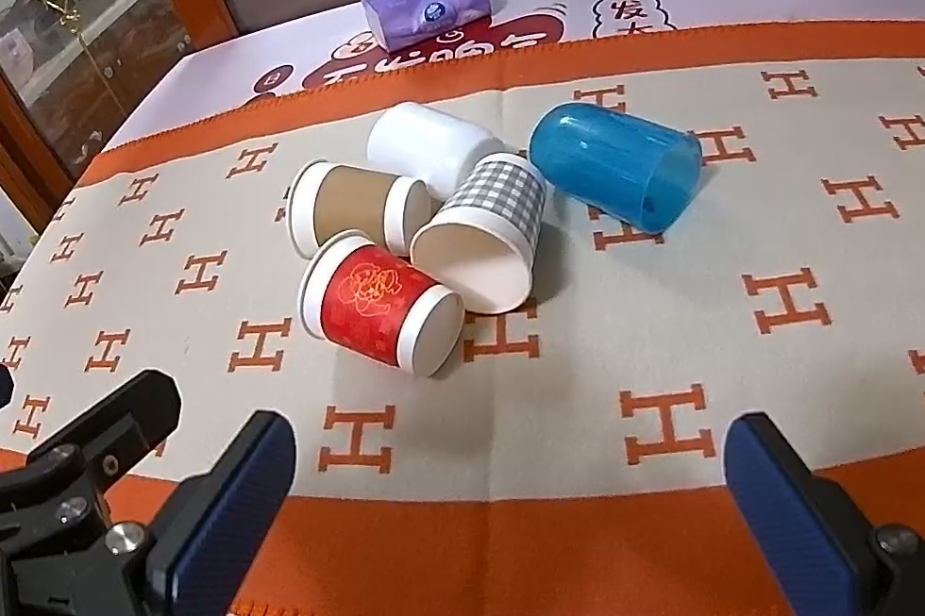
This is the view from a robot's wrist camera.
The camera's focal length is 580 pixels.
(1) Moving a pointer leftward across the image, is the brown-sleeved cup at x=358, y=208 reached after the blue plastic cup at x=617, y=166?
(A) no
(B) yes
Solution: (B) yes
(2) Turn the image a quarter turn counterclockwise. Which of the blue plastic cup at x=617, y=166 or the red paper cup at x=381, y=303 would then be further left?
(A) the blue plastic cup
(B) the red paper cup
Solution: (A) the blue plastic cup
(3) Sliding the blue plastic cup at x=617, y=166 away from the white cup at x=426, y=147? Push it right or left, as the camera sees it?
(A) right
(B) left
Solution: (A) right
